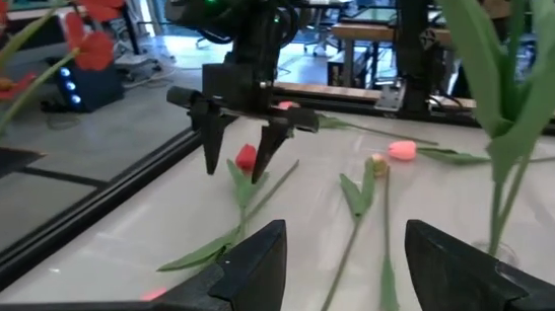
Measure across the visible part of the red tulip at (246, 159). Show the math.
Physical size ≈ 4.1 cm
Edge pixels: (241, 168), (254, 146)
Apparent size = √((254 − 241)² + (168 − 146)²) = 26 px
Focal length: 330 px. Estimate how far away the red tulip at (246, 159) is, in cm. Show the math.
Depth = focal length × physical size / apparent size = 330 × 4.1 / 26 = 52.0 cm
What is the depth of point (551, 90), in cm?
12.1
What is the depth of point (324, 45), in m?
4.26
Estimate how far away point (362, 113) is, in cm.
70.2
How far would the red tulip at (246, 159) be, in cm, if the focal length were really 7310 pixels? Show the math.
Depth = focal length × physical size / apparent size = 7310 × 4.1 / 26 = 1152.7 cm
